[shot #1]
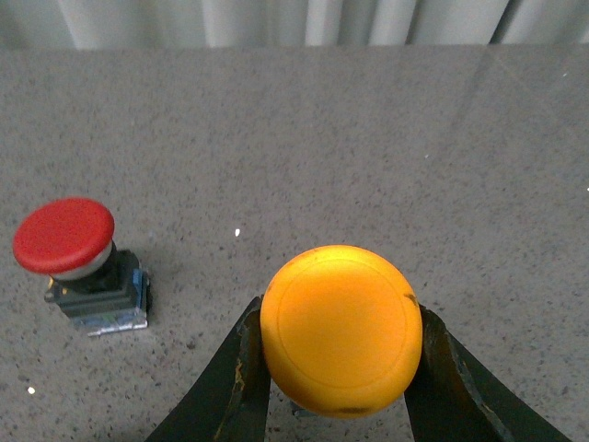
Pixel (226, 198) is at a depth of 26.6 cm.
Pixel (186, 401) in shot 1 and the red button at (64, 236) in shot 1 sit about 11.2 cm from each other.
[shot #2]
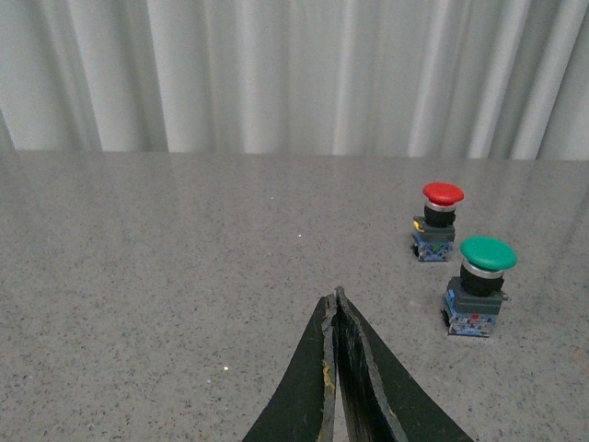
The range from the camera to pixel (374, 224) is 44.8 cm.
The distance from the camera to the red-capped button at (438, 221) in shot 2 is 35.8 cm.
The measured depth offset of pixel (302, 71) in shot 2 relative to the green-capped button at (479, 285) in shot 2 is 34.0 cm.
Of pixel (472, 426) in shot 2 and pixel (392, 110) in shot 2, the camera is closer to pixel (472, 426) in shot 2.
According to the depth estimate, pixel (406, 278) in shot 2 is 35.5 cm from the camera.
